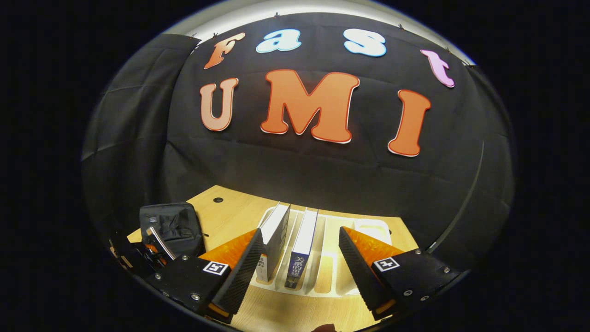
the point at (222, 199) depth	688 mm.
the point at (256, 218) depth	578 mm.
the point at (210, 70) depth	522 mm.
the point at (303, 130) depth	538 mm.
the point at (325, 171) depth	589 mm.
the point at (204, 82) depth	556 mm.
